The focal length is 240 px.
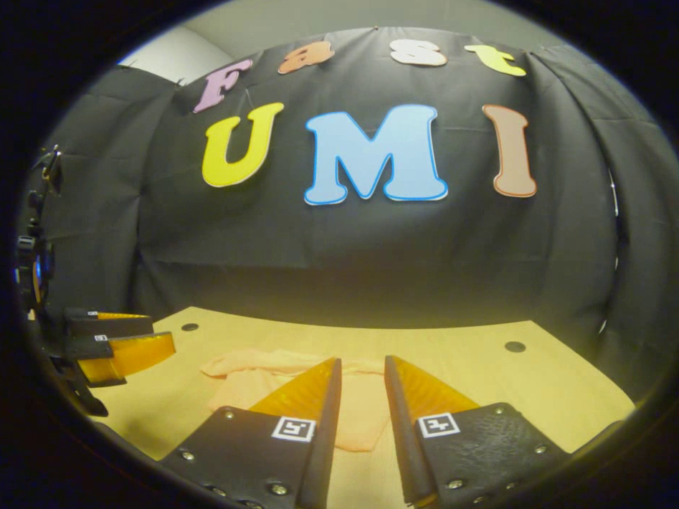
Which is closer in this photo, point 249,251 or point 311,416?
point 311,416

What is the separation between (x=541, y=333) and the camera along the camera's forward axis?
38.1 cm

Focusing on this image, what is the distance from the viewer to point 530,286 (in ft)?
1.496

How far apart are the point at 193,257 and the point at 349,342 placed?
1.897 feet

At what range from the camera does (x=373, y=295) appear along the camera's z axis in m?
0.548

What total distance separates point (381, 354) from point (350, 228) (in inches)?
12.97

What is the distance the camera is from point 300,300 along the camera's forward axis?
0.592 m

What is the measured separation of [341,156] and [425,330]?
542 mm

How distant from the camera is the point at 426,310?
0.528m

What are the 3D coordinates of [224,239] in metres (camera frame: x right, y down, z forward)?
(-0.341, -0.054, 0.620)

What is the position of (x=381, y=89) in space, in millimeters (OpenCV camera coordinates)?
(104, -543, 488)

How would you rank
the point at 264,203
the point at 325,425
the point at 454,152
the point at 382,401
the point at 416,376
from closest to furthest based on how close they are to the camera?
the point at 325,425
the point at 416,376
the point at 382,401
the point at 454,152
the point at 264,203

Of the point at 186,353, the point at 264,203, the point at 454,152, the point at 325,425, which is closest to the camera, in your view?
the point at 325,425

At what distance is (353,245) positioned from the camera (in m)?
0.538

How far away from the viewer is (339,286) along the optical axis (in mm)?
562

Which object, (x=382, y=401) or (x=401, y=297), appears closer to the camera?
(x=382, y=401)

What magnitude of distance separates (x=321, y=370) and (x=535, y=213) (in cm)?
63.6

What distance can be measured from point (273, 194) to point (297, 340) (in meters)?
0.424

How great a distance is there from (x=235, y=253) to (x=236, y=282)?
96 mm

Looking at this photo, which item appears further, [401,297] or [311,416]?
[401,297]

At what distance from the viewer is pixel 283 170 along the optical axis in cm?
56.5

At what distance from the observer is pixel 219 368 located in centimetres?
35.4

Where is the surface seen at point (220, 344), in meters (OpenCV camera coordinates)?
(-0.289, 0.238, 0.455)
